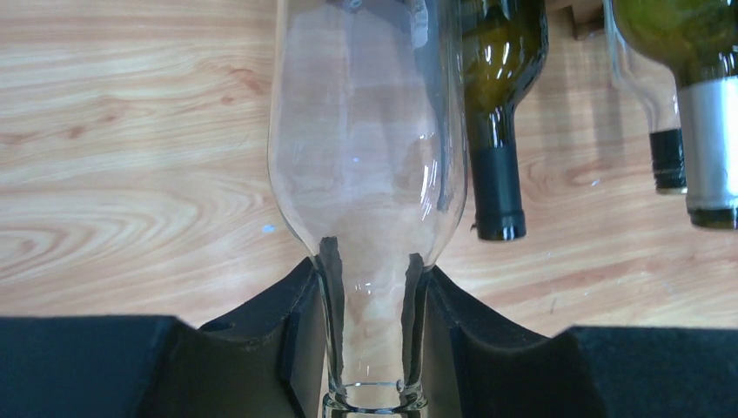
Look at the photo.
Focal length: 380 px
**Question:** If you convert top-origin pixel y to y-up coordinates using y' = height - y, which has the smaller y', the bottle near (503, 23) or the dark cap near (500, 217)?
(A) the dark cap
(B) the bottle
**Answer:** A

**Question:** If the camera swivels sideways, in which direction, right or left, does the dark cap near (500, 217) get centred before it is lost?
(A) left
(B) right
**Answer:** B

